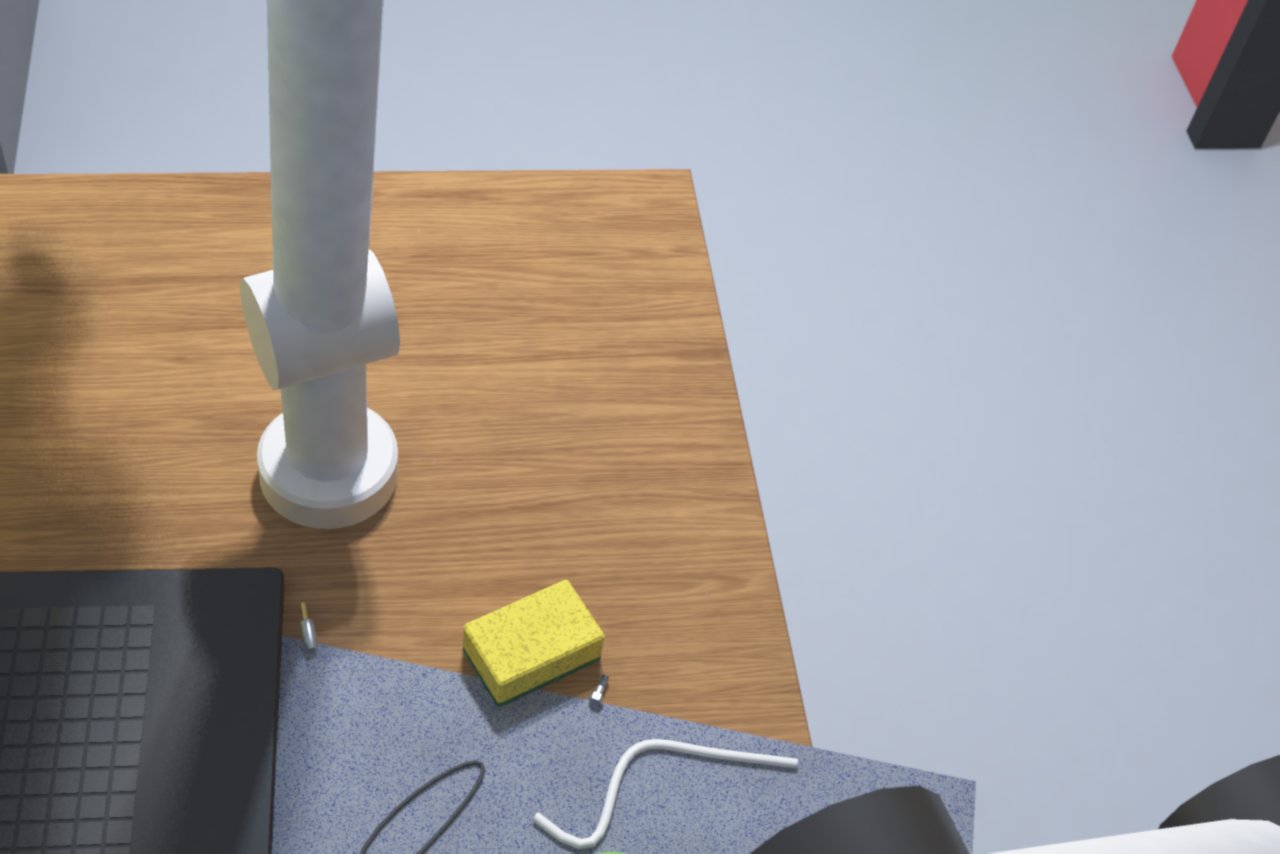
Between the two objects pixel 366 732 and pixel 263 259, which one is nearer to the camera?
pixel 366 732

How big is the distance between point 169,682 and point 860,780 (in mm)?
503

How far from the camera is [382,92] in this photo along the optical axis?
8.354 ft

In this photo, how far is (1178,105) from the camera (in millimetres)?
2736

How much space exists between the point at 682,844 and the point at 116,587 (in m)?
0.458

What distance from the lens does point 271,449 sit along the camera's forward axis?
1306mm

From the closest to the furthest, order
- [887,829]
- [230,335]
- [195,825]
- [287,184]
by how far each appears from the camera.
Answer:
[887,829] → [287,184] → [195,825] → [230,335]

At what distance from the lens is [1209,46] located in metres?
2.685

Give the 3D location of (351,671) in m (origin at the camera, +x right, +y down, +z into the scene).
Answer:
(-0.212, 0.180, 1.231)

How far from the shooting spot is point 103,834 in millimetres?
1120

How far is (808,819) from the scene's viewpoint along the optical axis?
64.7cm

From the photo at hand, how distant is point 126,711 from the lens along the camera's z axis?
117.7 cm

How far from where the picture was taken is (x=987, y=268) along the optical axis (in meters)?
2.448

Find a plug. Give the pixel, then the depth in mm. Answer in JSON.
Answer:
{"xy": [308, 631], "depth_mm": 1235}

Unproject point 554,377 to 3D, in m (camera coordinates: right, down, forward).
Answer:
(-0.073, -0.042, 1.429)

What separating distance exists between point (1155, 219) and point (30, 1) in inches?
68.30

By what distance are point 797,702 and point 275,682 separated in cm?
38.5

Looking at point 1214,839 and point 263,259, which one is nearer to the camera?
point 1214,839
